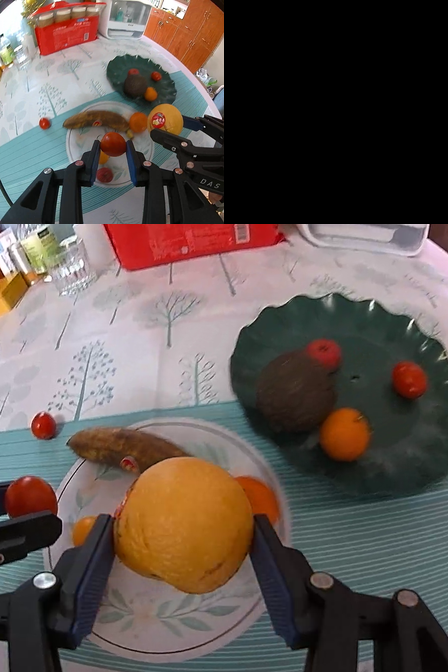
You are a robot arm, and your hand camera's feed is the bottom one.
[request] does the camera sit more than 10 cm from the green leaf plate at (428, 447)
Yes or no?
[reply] Yes
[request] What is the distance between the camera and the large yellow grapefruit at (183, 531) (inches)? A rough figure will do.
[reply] About 4 in
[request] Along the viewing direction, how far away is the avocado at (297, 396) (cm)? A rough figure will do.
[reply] About 21 cm
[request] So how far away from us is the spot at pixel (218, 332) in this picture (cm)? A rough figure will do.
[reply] About 34 cm
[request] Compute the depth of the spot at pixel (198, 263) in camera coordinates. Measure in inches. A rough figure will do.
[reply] About 17 in
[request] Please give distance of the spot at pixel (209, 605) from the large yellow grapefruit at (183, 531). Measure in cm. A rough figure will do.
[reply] About 13 cm
